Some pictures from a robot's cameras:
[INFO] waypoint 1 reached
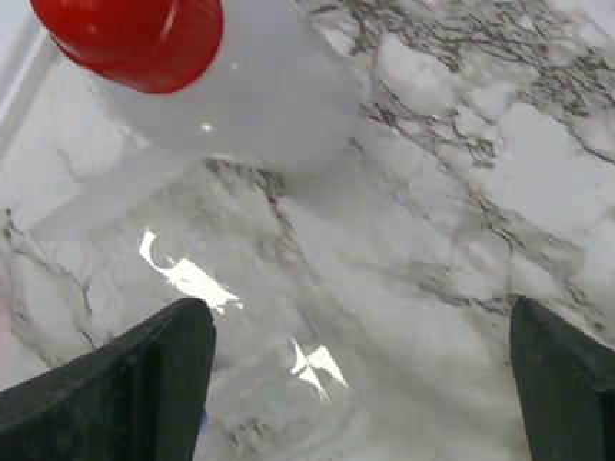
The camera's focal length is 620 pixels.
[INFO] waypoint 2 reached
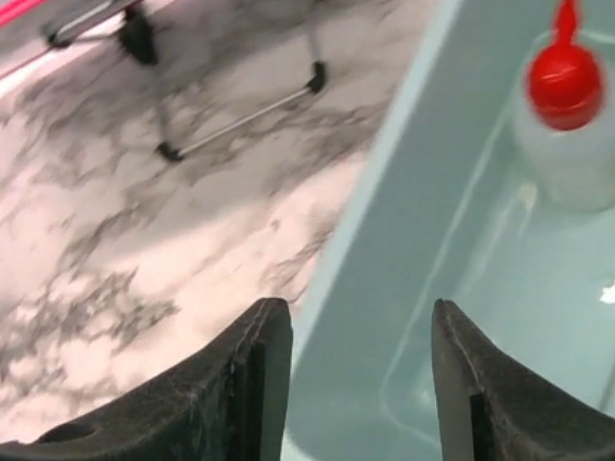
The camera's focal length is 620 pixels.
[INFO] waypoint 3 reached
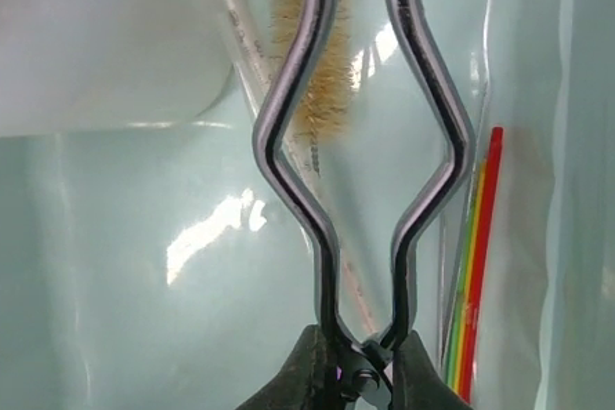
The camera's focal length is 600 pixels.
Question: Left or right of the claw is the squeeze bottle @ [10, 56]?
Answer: left

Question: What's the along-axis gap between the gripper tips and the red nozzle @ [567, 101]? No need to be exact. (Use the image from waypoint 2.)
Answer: 0.13 m

